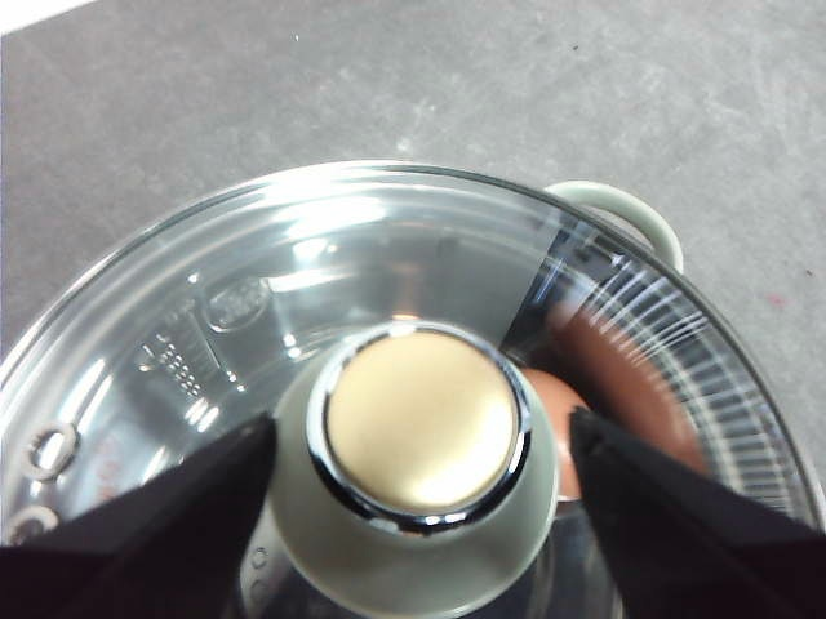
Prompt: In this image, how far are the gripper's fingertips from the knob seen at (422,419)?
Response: 0.6 in

